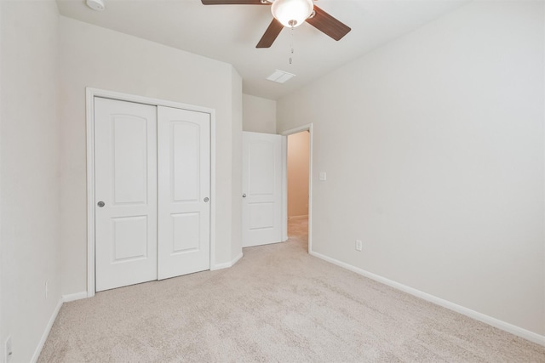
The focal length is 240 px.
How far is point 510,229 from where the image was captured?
6.08 ft

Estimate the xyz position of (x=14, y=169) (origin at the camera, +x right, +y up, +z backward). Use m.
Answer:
(-1.41, 0.07, -1.30)

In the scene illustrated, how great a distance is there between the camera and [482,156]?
1991 mm

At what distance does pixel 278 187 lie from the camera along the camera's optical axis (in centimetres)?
435

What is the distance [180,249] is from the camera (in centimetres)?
289

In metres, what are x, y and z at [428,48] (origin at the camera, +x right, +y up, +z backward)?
(1.52, 1.29, -2.32)

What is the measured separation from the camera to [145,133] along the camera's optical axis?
8.80 ft

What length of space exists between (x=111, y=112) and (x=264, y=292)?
2472 mm

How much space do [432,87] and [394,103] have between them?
1.24 feet

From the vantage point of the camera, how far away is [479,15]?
6.52ft

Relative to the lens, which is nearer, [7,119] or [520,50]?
[7,119]

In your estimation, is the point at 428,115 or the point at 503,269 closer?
the point at 503,269

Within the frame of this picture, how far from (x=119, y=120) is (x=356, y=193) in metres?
2.86

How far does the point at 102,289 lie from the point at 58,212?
0.92 m

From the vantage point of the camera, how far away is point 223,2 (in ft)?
5.44

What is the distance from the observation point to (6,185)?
1.20 m

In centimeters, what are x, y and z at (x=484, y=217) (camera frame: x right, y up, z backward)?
(176, -30, -198)

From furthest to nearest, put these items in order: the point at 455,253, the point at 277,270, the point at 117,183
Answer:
the point at 277,270 → the point at 117,183 → the point at 455,253

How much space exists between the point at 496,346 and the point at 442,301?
53 cm

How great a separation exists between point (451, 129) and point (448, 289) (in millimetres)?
1465

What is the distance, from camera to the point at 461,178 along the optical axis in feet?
6.95

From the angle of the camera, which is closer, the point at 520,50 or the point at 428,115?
the point at 520,50

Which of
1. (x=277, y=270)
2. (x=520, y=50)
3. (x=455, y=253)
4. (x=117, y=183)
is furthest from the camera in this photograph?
(x=277, y=270)
